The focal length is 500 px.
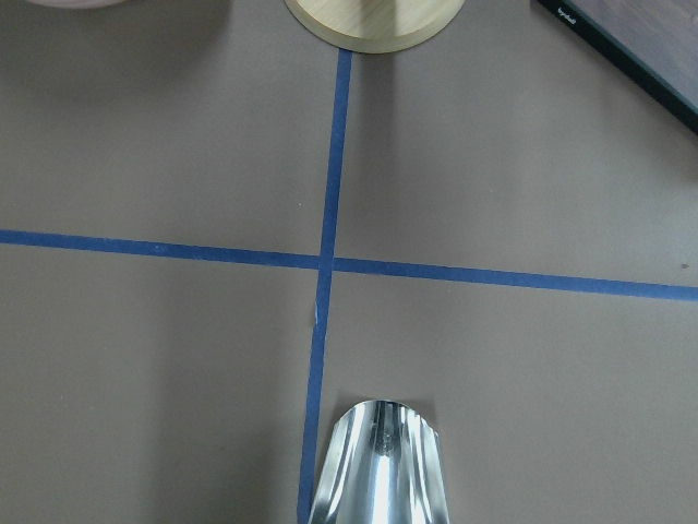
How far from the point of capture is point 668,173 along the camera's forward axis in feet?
1.199

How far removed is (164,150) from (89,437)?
213 millimetres

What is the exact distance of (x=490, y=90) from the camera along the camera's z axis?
0.369 meters

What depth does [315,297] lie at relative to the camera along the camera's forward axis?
14.29 inches

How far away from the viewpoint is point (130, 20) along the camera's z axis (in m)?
0.372

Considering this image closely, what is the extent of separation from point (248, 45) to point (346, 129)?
96 mm

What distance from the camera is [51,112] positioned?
1.211 ft

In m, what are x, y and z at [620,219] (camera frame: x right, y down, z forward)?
(0.195, -0.029, 0.364)

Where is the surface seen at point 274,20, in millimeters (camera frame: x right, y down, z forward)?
(-56, -177, 372)

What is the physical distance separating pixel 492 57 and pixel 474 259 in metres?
0.149

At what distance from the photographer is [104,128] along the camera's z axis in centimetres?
36.9

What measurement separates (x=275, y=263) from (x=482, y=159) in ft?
0.551

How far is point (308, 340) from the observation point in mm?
362

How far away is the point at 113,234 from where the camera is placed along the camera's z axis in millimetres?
365

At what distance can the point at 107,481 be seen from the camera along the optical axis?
358mm

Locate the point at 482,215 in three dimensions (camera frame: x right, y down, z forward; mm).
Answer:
(96, -32, 365)

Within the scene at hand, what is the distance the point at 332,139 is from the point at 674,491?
0.351 m

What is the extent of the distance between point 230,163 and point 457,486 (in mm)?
283
